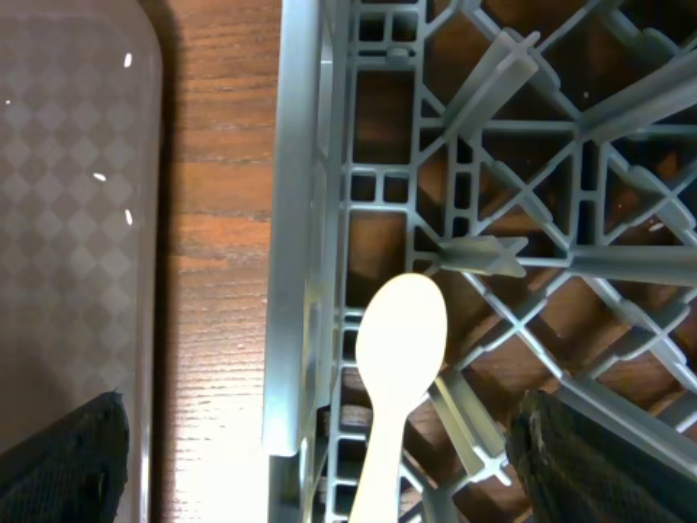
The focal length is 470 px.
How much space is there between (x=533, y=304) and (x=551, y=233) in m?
0.03

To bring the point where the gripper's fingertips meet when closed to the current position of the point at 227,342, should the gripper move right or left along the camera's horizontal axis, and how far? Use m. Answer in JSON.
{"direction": "left", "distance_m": 0.051}

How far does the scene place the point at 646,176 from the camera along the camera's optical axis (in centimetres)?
18.6

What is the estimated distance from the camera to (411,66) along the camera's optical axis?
0.652 feet

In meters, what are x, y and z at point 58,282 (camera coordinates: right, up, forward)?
(-0.141, -0.010, 0.219)

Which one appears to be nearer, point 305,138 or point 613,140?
point 305,138

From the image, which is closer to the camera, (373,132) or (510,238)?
(510,238)

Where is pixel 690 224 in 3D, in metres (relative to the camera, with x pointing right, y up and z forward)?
(0.130, 0.014, 0.189)

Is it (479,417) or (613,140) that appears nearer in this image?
(479,417)

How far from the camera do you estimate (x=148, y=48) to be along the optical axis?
21.3cm

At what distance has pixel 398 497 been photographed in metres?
0.19

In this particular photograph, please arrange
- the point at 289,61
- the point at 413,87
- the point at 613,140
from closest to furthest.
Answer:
the point at 289,61
the point at 613,140
the point at 413,87

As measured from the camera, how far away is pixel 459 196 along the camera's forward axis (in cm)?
20.0

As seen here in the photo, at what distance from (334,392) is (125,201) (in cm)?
13.2

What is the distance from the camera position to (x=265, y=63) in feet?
0.71

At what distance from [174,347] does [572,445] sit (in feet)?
0.61

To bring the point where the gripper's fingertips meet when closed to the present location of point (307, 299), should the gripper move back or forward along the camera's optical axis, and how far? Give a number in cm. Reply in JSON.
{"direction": "forward", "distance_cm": 2.8}

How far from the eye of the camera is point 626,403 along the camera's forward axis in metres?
0.16

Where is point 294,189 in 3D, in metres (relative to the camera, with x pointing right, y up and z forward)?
(-0.014, 0.018, 0.117)

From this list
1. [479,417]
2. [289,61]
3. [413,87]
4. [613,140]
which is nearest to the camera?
[289,61]

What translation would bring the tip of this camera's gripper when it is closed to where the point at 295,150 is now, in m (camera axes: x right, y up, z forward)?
(-0.006, 0.062, 0.022)

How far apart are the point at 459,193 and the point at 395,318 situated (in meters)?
0.06

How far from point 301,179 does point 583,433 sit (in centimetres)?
7.9

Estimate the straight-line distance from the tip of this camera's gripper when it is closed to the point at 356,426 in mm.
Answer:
116

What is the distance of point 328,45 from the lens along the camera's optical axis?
5.11 inches

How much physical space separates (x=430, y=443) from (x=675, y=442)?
0.10 meters

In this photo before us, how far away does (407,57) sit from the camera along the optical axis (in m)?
0.19
